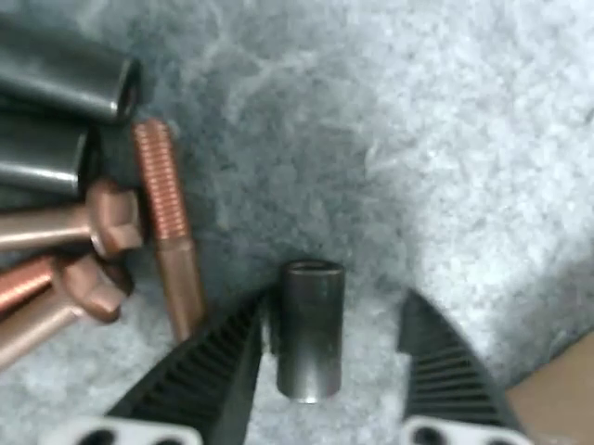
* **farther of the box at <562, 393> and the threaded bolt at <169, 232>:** box
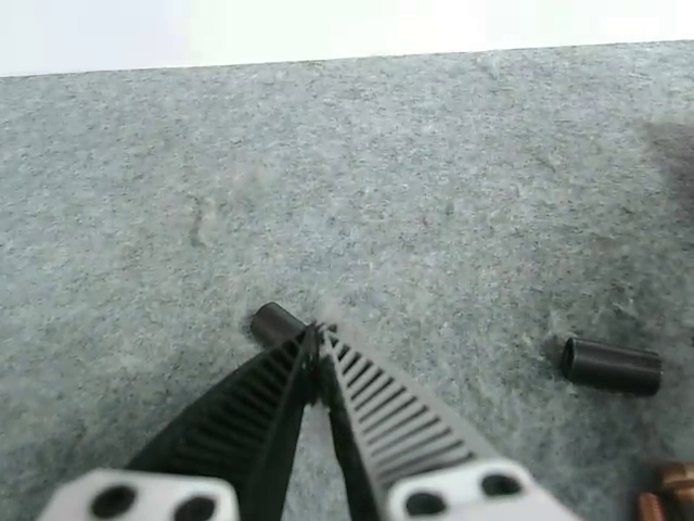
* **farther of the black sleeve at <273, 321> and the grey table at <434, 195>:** grey table
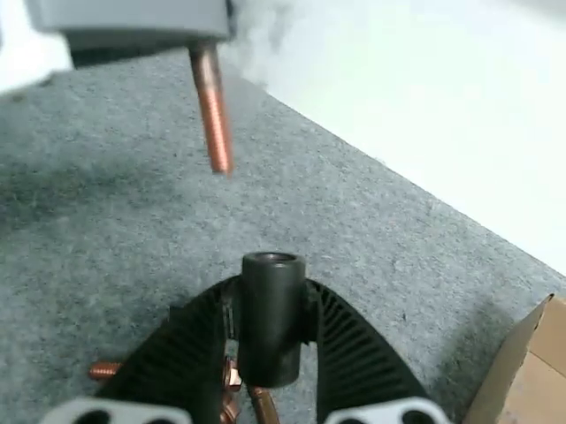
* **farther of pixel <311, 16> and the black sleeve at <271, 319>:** pixel <311, 16>
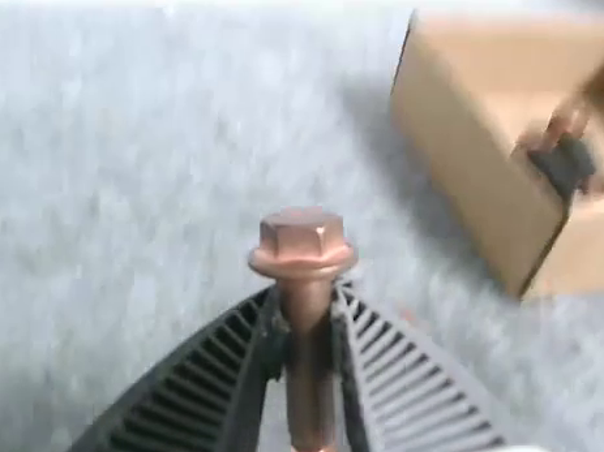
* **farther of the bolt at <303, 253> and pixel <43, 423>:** pixel <43, 423>
